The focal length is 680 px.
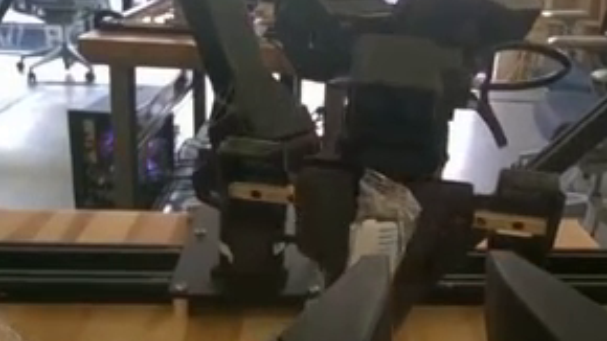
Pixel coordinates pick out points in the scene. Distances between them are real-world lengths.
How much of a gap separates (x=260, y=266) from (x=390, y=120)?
263mm

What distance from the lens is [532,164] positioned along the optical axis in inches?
21.45

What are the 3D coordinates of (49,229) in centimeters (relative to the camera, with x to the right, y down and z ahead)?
(-25.1, 5.8, 71.2)

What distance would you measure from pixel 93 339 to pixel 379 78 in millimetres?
325

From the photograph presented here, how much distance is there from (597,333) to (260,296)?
1.681 ft

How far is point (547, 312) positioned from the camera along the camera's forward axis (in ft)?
0.260

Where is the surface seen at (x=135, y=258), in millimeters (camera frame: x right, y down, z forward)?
(-148, 78, 628)

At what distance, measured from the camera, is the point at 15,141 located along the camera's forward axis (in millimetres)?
3484

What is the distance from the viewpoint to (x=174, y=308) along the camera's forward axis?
0.575m

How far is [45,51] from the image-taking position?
427.9 centimetres

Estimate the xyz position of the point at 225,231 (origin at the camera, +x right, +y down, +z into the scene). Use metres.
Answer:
(-0.063, 0.050, 0.579)

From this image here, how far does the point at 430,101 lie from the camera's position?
1.128 feet

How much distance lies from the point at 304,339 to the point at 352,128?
11.30 inches

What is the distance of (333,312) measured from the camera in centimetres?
8.2

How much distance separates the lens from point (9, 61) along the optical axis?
4.621m

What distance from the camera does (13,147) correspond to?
134.61 inches

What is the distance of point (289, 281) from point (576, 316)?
51.2 cm
